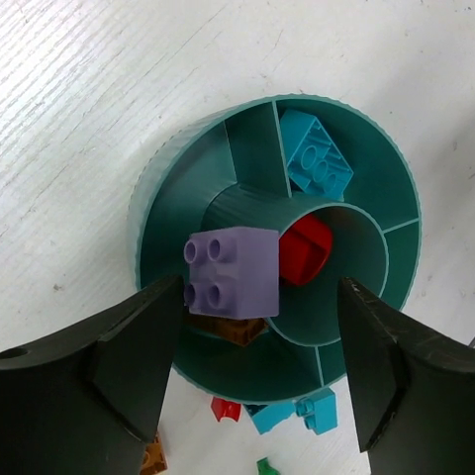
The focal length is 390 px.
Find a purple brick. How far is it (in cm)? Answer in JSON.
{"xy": [233, 261], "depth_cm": 13.1}
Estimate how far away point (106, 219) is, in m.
0.232
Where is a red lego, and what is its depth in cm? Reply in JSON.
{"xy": [224, 408], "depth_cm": 28.0}
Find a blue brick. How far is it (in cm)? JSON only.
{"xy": [318, 410], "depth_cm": 29.6}
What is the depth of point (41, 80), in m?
0.204
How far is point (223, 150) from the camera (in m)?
0.224
